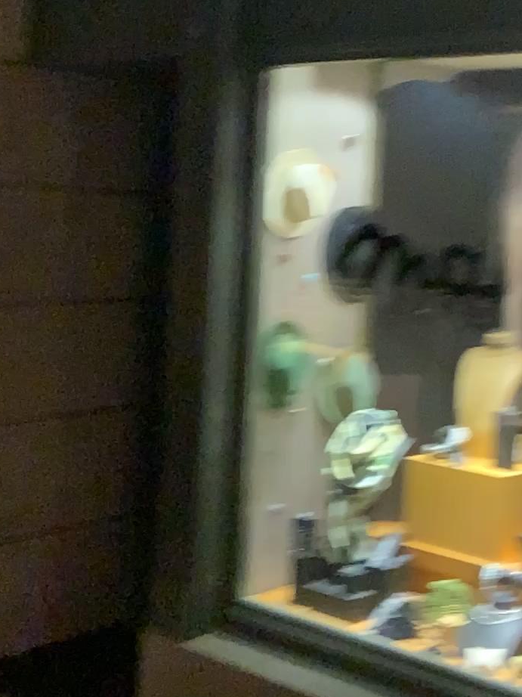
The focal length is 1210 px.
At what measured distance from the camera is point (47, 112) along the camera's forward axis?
15.7ft

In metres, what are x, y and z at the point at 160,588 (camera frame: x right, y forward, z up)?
(-0.34, 4.22, -0.80)

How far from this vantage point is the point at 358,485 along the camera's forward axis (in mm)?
4160

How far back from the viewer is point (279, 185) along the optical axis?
4157 mm

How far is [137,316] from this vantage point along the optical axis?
4902 millimetres

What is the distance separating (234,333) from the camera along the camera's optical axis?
406 cm

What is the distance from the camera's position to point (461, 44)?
344 centimetres

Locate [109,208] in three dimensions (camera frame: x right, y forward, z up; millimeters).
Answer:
(-603, 4823, 559)

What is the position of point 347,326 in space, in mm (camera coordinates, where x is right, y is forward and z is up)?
(323, 4508, 79)

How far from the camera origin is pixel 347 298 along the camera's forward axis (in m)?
4.48

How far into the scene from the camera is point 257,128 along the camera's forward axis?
4011mm

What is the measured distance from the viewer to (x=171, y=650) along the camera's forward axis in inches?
162
